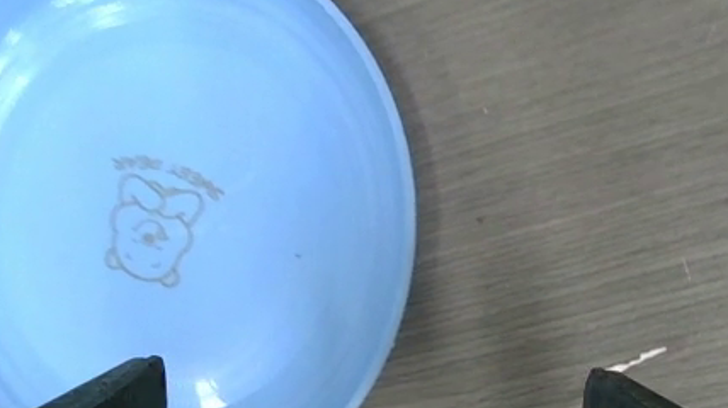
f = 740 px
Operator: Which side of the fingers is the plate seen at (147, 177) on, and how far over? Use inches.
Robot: 3.3 in to the left.
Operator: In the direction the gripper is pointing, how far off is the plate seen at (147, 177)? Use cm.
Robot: 12.0 cm.
